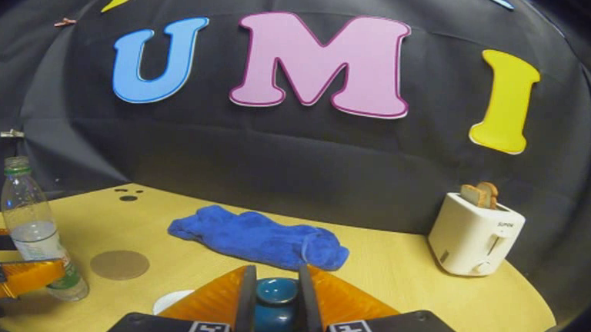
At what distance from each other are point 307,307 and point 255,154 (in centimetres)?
47.1

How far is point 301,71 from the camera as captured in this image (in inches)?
17.47

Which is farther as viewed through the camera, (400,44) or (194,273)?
(400,44)

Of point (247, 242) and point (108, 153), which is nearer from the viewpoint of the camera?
point (247, 242)

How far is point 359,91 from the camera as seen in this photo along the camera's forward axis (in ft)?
1.444

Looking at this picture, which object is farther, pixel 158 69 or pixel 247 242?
pixel 158 69

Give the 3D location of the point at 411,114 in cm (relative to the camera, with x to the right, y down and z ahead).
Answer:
(24.7, -13.0, 43.6)

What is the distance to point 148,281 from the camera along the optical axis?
23.8cm

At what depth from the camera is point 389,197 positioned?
1.672 ft

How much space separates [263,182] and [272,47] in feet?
1.184

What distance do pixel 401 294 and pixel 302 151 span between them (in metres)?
0.382

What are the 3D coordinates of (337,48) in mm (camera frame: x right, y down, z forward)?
(92, -278, 413)

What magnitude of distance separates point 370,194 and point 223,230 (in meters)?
0.335

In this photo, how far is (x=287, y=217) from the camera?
58.3cm

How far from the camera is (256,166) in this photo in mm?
545

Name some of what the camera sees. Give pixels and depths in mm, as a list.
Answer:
- blue teacup lid (276, 297): 103 mm
- round coaster (119, 265): 250 mm

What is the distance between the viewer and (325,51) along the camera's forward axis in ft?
1.379

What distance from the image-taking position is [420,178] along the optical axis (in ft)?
1.567
